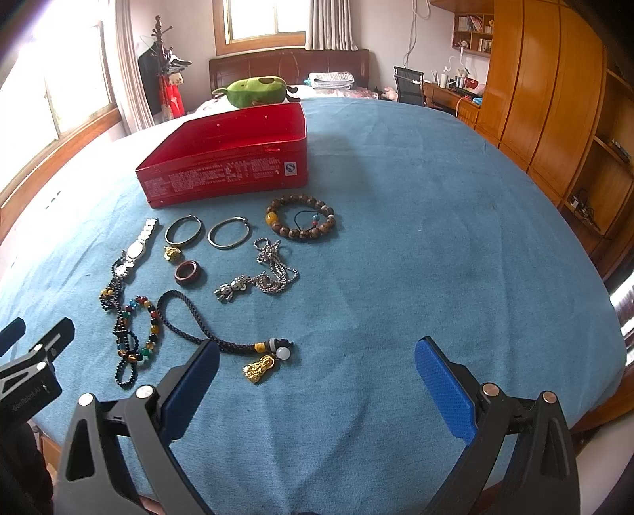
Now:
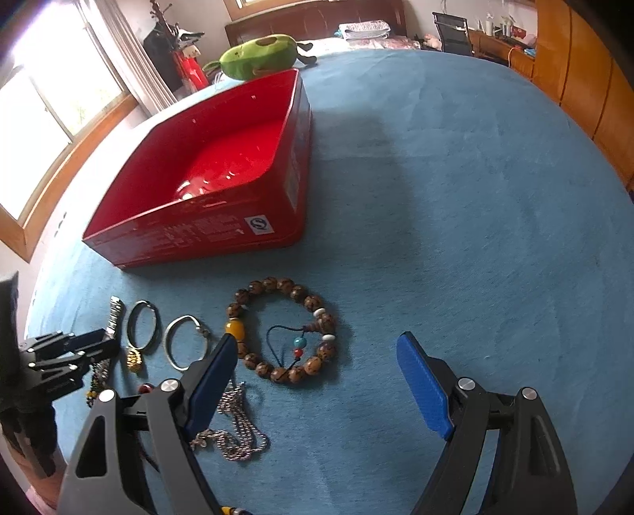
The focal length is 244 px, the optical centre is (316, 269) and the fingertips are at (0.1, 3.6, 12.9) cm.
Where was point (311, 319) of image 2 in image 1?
[318, 212]
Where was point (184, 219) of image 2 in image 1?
[246, 158]
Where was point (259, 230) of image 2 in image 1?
[288, 172]
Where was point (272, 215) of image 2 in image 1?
[298, 163]
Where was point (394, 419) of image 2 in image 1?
[374, 252]
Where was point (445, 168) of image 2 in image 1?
[384, 161]
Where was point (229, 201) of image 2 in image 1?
[281, 149]
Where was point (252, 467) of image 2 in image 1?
[284, 297]
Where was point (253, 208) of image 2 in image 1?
[292, 156]
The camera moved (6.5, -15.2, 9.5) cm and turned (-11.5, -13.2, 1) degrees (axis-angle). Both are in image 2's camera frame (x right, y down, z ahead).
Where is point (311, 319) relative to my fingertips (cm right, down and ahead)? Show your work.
Match in image 1: (318, 212)
Lens distortion: small
With the camera's turn undone = (318, 212) rotated by (11.5, 13.2, -1) degrees = (376, 154)
Disparity in y = 154 - 319 = -165 px
Pixels from centre = 154 - 269 = -115 px
Depth = (focal length * move down - pixels from centre * move ahead) / disparity = (244 * (-15.2) - (-115) * 9.5) / (-165) = (-3708.8 - (-1092.5)) / (-165) = -2616.3 / (-165) = 15.9 cm
Right of the camera = (x - centre x) * depth / focal length = (311 - 316) * 15.9 / 244 = -0.3 cm
Down from the camera = (y - centre y) * depth / focal length = (319 - 269) * 15.9 / 244 = 3.3 cm
From the fingertips = (right, down, depth) - fingertips = (-0.3, 3.3, 15.9) - (0.1, 3.6, 12.9) = (-0.4, -0.3, 3.0) cm
Would the fingertips close on that exact spot? no
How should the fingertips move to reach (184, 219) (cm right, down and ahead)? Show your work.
Match in image 1: (246, 158)
Lens distortion: too large to triangulate
Depth: about 15.3 cm
Right of the camera: about -9.4 cm
Down from the camera: about -3.6 cm
From the fingertips = (right, down, depth) - fingertips = (-9.4, -3.6, 15.3) - (0.1, 3.6, 12.9) = (-9.5, -7.2, 2.4) cm
Would the fingertips close on that exact spot? no
